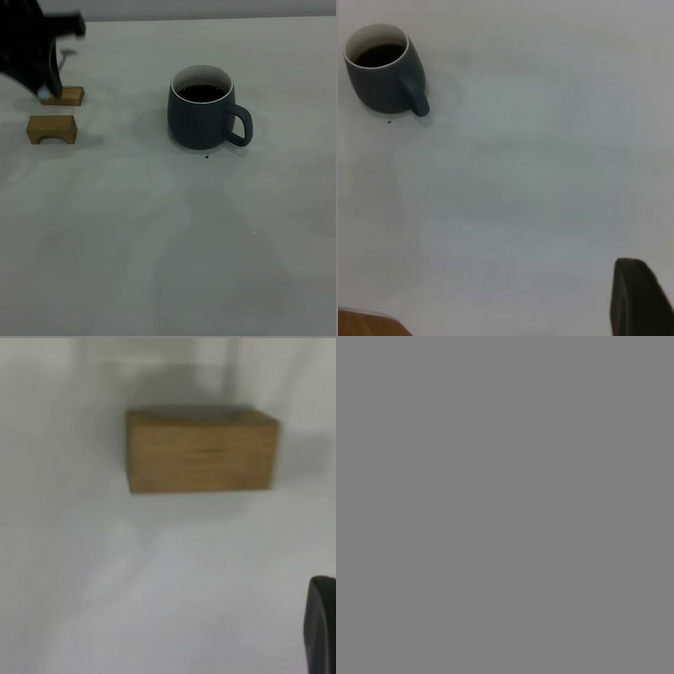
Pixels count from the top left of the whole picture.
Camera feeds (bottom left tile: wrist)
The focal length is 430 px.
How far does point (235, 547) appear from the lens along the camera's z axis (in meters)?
0.235

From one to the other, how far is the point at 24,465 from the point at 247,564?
128 millimetres

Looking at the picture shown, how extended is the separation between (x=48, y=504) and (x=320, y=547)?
151 millimetres

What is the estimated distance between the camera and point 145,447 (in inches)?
6.85

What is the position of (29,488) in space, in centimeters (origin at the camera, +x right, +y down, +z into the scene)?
(-6.4, -0.8, 20.5)

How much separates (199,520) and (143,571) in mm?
41

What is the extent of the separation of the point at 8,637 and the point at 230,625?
124mm

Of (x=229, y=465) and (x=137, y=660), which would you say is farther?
(x=137, y=660)

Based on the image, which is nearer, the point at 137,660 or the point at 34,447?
the point at 34,447

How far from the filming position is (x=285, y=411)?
0.208 metres

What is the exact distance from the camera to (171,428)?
0.563 ft

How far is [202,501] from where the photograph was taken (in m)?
0.221

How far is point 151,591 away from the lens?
238mm

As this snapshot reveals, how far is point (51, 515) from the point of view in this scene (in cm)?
21.2

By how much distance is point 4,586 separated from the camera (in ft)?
0.734

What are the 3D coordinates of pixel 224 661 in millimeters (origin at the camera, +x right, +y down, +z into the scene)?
(35, 98, 267)

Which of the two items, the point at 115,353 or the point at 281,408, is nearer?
the point at 115,353
